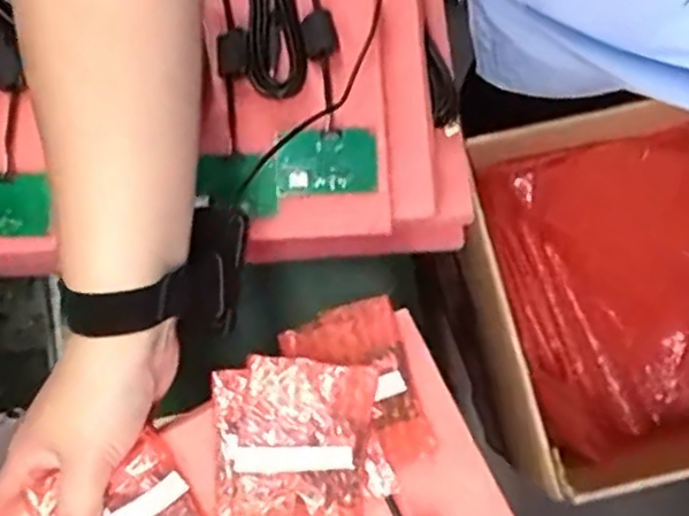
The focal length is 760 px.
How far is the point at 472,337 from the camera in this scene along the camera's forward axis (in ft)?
2.441

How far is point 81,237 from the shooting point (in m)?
0.357

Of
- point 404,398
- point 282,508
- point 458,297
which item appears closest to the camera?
point 282,508

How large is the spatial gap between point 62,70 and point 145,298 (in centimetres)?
11.6

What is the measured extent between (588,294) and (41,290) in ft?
1.724

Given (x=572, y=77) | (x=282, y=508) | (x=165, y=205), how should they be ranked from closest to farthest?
1. (x=165, y=205)
2. (x=282, y=508)
3. (x=572, y=77)

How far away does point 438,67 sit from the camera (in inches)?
22.67

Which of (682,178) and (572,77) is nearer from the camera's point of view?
(572,77)

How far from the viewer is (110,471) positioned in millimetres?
386

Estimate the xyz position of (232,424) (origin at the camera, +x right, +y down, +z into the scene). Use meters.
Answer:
(-0.059, 0.087, 0.409)

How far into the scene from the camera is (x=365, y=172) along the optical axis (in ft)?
1.711

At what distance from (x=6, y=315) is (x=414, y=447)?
39.1 centimetres

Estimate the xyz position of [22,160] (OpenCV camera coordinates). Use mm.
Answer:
(-226, -69, 520)

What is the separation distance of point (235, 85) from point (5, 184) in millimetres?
175

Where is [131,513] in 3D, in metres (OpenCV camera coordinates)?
(-0.108, 0.128, 0.393)

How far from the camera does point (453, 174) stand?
588 mm

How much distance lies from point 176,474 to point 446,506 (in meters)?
0.158

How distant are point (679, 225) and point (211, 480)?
548mm

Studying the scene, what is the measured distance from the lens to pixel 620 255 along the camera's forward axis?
774mm

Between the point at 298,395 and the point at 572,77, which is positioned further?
the point at 572,77

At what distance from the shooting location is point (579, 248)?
787mm

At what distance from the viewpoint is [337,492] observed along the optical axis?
417mm

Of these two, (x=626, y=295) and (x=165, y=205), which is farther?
(x=626, y=295)
